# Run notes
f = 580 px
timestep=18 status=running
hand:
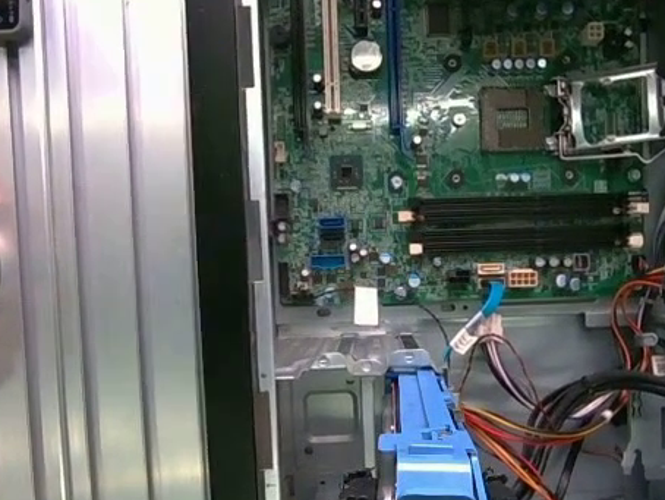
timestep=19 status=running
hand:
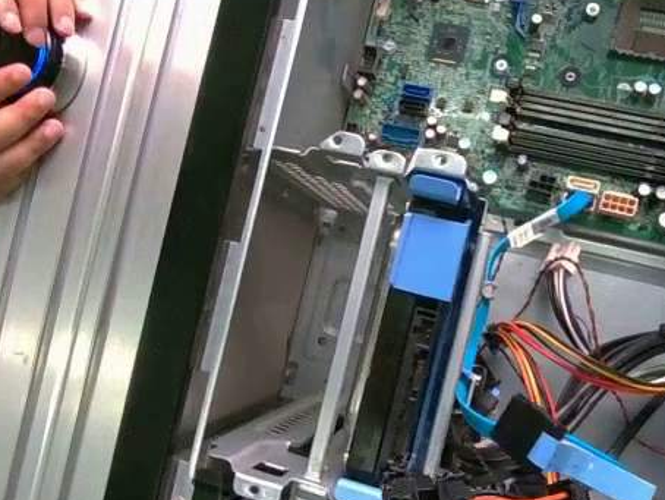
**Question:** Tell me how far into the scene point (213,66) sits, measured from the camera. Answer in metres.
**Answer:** 0.198 m

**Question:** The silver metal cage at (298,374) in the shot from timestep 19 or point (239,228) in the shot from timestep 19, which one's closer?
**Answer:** point (239,228) in the shot from timestep 19

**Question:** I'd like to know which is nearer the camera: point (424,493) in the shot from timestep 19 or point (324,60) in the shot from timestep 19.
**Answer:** point (424,493) in the shot from timestep 19

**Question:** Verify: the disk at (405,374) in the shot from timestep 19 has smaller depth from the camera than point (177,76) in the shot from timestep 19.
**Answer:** yes

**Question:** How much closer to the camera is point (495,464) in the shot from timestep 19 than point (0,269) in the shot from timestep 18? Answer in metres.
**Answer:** 0.157 m

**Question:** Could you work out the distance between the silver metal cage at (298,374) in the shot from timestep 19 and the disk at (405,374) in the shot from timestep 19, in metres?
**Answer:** 0.174 m

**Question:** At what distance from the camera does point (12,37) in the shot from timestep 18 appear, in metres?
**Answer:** 0.415 m

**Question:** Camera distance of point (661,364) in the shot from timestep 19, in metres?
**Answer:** 0.293 m

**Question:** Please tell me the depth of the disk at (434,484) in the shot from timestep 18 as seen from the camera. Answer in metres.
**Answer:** 0.116 m

